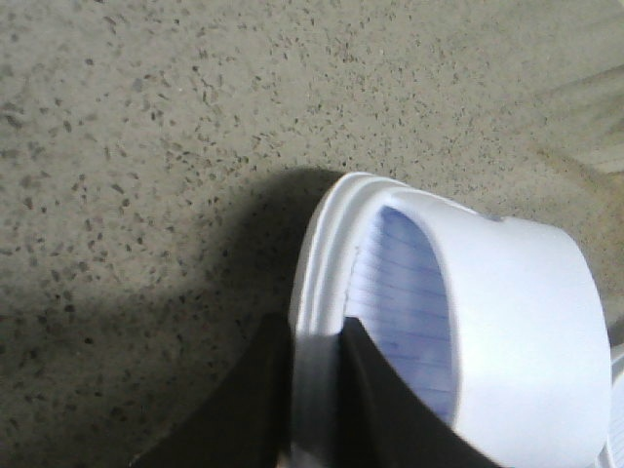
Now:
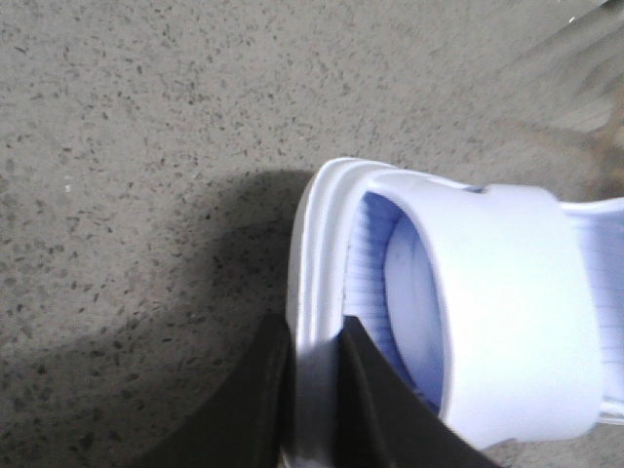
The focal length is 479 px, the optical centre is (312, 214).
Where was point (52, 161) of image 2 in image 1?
[247, 85]
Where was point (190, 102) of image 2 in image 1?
[343, 61]
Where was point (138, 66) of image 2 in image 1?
[312, 19]
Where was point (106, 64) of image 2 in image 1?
[290, 11]
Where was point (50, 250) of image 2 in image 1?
[239, 159]
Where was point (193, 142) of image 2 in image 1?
[341, 97]
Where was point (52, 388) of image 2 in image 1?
[231, 271]
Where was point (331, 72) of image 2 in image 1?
[446, 61]
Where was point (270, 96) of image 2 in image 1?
[399, 70]
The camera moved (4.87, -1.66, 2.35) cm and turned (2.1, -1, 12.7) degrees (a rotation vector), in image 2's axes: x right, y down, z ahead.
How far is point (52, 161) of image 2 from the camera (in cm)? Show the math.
Match in image 1: (247, 85)
Lens distortion: small
Corrected for the turn = (247, 85) rotated by (-2.1, 1, -12.7) degrees = (231, 120)
Parallax in x = 231 - 52 = 179 px
Pixels from centre = 231 - 312 = -81 px
Depth = (focal length * move right - pixels from centre * move ahead) / parallax = (479 * 4.87 - (-81) * 2.35) / 179 = (2332.73 - (-190.35)) / 179 = 2523.08 / 179 = 14.1 cm
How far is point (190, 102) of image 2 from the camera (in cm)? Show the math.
Match in image 1: (343, 61)
Lens distortion: small
Corrected for the turn = (343, 61) rotated by (-2.1, 1, -12.7) degrees = (319, 76)
Parallax in x = 319 - 190 = 129 px
Pixels from centre = 319 - 312 = 7 px
Depth = (focal length * move right - pixels from centre * move ahead) / parallax = (479 * 4.87 - 7 * 2.35) / 129 = (2332.73 - 16.45) / 129 = 2316.28 / 129 = 18.0 cm
